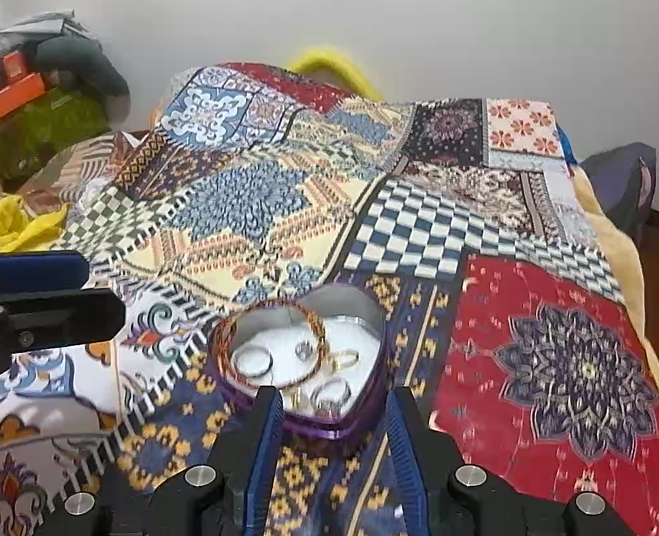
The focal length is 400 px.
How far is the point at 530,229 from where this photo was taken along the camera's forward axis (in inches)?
15.51

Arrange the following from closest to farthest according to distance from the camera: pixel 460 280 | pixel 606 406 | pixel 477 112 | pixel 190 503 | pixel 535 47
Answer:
pixel 190 503, pixel 606 406, pixel 460 280, pixel 477 112, pixel 535 47

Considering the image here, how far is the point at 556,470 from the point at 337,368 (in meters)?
0.126

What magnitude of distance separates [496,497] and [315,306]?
179 mm

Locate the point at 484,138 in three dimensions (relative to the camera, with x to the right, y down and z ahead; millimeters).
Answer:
(250, -212, 598)

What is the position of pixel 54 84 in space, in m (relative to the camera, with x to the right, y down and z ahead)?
(-1.093, -0.763, 1.223)

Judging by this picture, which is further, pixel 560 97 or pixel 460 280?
pixel 560 97

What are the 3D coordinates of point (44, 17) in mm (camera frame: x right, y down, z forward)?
(-1184, -1088, 1128)

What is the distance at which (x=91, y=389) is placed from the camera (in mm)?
202

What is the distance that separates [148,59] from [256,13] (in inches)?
20.50

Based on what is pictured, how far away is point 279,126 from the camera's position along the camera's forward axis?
0.591 m

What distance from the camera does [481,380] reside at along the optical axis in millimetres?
209

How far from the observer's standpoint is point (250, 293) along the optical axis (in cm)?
28.6

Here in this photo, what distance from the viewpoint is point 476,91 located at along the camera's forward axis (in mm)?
1240

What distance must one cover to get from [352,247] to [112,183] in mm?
393

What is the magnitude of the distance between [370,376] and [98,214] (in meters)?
0.467

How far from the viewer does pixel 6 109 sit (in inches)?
42.89

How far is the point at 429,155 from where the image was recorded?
61.0cm

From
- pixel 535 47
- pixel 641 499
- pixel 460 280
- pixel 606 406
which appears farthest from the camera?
pixel 535 47

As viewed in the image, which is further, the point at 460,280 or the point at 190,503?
the point at 460,280

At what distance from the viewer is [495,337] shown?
0.758ft

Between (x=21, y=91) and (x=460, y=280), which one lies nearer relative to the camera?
(x=460, y=280)

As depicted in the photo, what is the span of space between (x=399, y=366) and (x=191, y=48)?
156.4 cm
